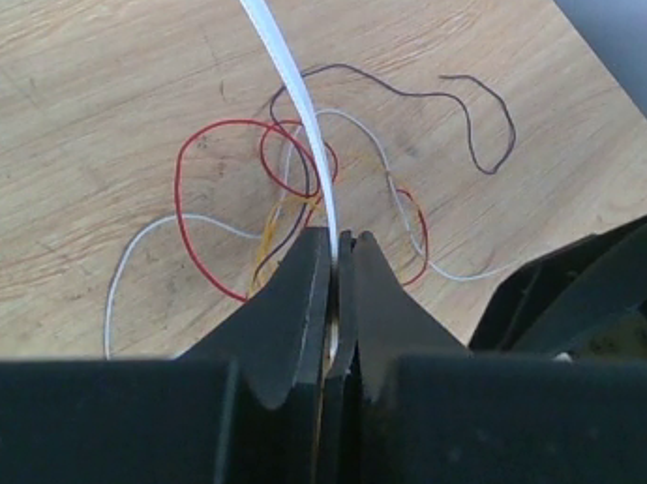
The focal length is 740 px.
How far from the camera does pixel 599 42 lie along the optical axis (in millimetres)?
792

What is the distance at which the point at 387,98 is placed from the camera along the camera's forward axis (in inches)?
21.53

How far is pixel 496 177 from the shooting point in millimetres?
578

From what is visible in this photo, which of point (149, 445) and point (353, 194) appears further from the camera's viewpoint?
point (353, 194)

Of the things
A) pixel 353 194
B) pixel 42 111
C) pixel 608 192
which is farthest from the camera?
pixel 608 192

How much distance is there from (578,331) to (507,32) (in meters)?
0.47

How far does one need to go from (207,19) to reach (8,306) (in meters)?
0.23

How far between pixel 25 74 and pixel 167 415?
1.362 feet

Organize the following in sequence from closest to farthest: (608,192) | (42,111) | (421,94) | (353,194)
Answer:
(42,111) < (353,194) < (421,94) < (608,192)

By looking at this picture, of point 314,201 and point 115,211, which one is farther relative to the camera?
point 314,201

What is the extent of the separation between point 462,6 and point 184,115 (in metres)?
0.31

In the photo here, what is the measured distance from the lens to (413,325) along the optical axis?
0.308 ft

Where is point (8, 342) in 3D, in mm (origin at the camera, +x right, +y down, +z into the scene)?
(-149, 47, 353)

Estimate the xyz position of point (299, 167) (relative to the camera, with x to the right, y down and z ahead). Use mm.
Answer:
(-16, -49, 480)

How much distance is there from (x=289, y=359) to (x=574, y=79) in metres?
0.68

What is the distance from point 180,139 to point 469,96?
266mm

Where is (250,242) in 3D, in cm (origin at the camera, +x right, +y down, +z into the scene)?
(-4.4, 0.0, 44.2)

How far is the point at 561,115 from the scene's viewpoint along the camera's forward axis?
656 mm

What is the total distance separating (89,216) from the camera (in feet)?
1.30

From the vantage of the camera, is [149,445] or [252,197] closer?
[149,445]

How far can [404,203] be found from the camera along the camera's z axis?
20.34 inches

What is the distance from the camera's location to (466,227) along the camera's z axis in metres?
0.54

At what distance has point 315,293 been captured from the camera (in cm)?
10.5
